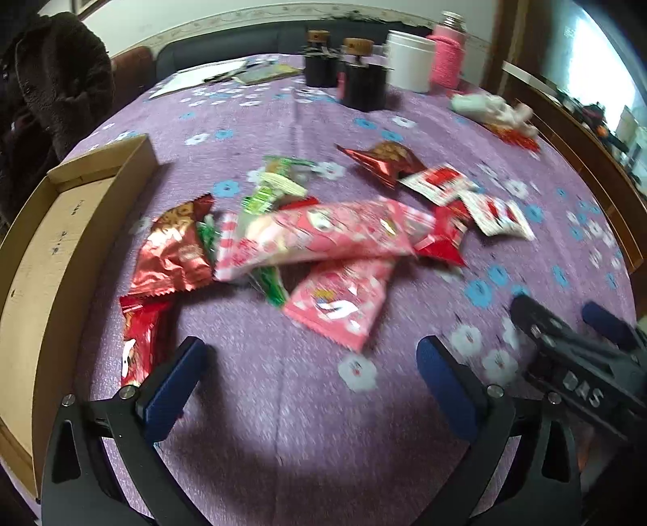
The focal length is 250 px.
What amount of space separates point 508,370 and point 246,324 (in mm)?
146

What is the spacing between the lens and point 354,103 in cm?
23.7

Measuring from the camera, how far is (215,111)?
256mm

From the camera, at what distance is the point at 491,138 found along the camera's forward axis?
0.743 ft

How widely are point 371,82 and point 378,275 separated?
233 mm

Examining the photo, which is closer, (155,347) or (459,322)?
(155,347)

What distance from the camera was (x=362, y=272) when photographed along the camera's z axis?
0.372ft

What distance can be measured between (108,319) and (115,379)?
39mm

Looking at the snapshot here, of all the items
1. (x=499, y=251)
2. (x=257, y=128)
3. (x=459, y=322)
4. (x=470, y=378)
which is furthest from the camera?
(x=257, y=128)

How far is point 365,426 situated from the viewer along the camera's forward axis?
0.09 meters

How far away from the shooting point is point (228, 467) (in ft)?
0.26

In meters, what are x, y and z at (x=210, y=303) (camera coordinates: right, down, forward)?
(-0.053, 0.019, 0.122)

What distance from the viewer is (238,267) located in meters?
0.10

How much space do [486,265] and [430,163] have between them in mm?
109

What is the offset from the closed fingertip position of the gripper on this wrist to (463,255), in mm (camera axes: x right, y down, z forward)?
(98, -42, 8)

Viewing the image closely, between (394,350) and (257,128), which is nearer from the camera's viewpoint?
(394,350)

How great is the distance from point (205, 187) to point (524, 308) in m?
0.23

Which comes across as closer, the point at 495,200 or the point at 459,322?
the point at 459,322

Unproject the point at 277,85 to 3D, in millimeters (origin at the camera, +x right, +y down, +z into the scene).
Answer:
(-52, -273, 305)

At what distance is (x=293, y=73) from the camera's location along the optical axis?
1.108ft

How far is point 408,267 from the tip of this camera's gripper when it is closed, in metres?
0.07

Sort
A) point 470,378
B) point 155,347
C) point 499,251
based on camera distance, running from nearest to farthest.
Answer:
point 470,378 → point 155,347 → point 499,251

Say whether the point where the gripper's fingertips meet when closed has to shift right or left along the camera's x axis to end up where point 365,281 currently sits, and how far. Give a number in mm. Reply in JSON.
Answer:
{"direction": "right", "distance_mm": 25}

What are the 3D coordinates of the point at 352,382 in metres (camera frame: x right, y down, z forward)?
(0.019, 0.052, 0.101)

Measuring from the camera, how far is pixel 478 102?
8.85 inches

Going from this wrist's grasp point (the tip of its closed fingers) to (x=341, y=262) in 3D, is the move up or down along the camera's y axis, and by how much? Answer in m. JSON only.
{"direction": "up", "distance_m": 0.036}

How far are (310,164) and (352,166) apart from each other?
0.110 ft
